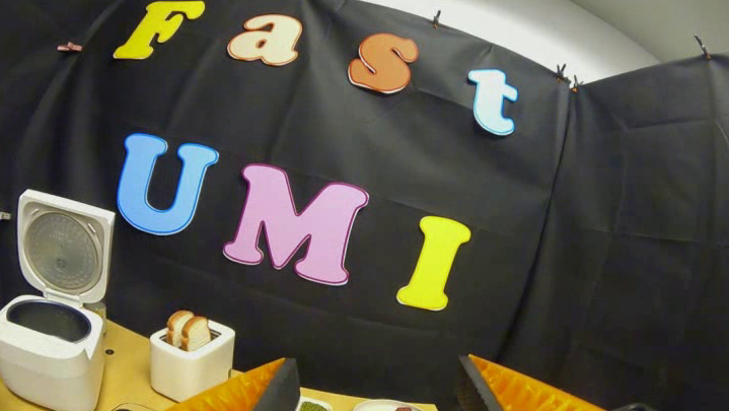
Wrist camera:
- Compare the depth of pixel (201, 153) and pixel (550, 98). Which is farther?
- Pixel (550, 98) sits farther back.
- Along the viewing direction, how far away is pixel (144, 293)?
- 31.2 in or so.
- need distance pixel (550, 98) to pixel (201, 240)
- It comes to 53.0 in.
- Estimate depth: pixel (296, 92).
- 35.9 in or so.
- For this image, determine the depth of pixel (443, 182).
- Its depth is about 37.1 in.
